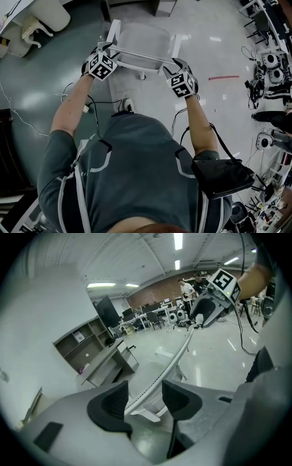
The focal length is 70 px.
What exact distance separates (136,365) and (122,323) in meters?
2.76

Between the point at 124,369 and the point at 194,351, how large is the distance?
1505mm

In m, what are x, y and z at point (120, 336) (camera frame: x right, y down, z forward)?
(-1.568, -0.796, 4.304)

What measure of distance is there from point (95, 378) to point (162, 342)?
1725 mm

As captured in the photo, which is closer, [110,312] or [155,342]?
[110,312]

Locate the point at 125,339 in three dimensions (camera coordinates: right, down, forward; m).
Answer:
(-0.942, -0.457, 3.397)

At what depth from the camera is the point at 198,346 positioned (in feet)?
3.83

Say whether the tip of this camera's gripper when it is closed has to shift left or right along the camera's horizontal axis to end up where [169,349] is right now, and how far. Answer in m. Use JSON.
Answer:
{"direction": "right", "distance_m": 0.552}

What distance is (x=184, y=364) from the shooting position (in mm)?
1026

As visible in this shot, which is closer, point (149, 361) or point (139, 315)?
point (149, 361)

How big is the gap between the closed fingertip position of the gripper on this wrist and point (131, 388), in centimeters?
120.5

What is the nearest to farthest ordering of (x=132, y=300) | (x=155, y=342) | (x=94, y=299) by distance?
(x=155, y=342), (x=94, y=299), (x=132, y=300)

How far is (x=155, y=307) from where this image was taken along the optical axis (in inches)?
90.00

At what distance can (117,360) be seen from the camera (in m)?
1.32

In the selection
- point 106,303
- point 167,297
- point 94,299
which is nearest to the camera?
point 106,303

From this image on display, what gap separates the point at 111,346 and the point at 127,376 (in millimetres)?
713

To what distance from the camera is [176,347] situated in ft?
4.75

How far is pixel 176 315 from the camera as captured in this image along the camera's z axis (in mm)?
2481

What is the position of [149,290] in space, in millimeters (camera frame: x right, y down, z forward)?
(345, -4203, 4156)

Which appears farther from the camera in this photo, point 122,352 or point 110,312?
point 110,312

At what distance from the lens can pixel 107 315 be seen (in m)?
1.53

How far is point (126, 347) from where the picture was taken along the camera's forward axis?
4.100 feet

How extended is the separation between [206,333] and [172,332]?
0.99 metres

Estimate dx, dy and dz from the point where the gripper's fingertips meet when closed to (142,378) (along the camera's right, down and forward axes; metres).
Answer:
(-0.030, 0.500, 1.060)

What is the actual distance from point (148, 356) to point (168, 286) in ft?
16.70

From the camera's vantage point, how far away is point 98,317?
3.540 feet

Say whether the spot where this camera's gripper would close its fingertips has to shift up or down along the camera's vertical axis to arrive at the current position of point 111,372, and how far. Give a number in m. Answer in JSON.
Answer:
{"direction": "down", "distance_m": 0.415}
